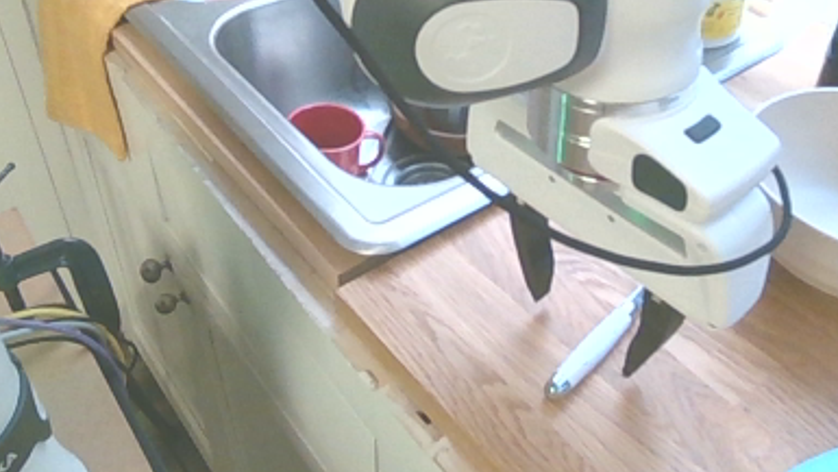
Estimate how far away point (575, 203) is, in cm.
49.0
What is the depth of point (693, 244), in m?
0.424
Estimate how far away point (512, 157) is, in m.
0.522
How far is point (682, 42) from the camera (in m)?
0.398
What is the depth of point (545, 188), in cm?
50.7
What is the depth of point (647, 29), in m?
0.382
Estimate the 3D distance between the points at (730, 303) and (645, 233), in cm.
5.4
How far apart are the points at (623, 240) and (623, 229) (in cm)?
0.7
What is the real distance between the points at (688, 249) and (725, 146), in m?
0.057
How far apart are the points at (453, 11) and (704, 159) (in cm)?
14.6
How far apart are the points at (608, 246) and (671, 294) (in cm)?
4.4
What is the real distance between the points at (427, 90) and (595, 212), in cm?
16.1
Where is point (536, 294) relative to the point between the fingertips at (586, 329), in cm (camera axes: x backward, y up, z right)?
-1.9, 1.9, -3.1
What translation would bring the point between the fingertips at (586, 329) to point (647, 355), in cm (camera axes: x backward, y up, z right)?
5.5, -0.2, 2.6
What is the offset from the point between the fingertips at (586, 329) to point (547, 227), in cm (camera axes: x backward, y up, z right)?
1.3, 7.0, -2.8
